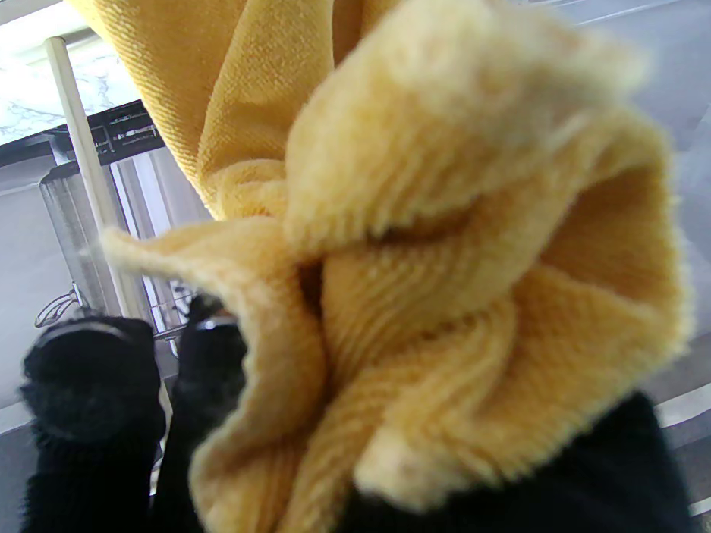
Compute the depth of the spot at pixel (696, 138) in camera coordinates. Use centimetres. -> 64.5 cm
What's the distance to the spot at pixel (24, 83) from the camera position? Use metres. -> 0.347 m
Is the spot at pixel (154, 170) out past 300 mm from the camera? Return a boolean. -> True
